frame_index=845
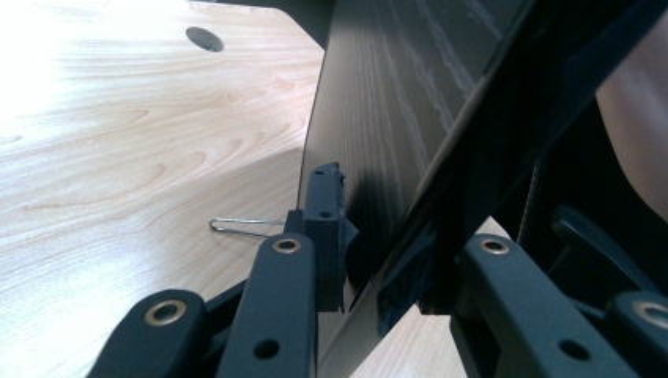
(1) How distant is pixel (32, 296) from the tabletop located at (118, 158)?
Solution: 0.119 meters.
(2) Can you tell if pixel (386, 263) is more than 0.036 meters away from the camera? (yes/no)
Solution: Yes.
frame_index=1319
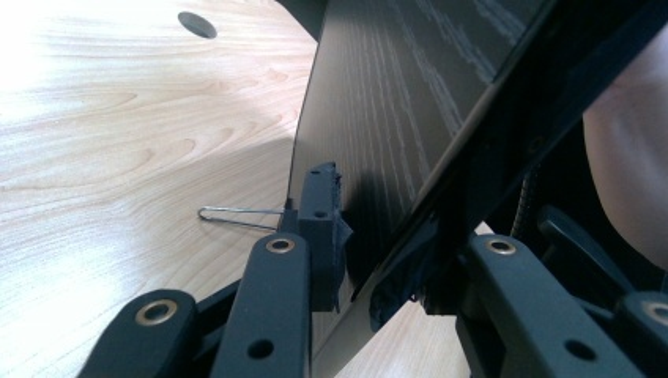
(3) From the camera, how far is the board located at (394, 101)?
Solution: 0.083 meters.
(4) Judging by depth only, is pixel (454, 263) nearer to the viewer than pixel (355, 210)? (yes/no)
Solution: Yes.
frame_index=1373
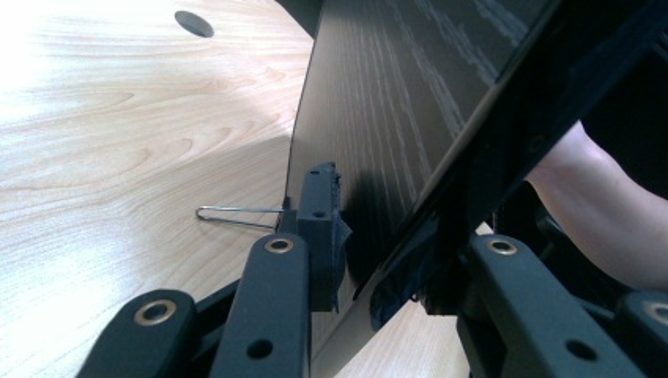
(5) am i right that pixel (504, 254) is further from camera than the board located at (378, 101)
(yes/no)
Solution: No.
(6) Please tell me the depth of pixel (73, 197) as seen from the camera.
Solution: 0.226 meters.
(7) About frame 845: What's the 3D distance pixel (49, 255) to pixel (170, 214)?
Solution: 0.079 meters.
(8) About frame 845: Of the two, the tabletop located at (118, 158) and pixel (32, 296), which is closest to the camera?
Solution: Pixel (32, 296).
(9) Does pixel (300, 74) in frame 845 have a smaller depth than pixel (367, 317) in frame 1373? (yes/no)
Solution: No.
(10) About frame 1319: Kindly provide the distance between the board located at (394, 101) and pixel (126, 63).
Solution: 0.338 meters.
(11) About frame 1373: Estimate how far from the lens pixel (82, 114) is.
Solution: 0.267 meters.
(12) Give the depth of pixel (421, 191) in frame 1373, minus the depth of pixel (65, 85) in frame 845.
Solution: -0.227 meters.
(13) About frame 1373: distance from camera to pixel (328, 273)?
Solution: 0.087 meters.
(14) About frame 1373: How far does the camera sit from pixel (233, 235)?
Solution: 0.283 meters.
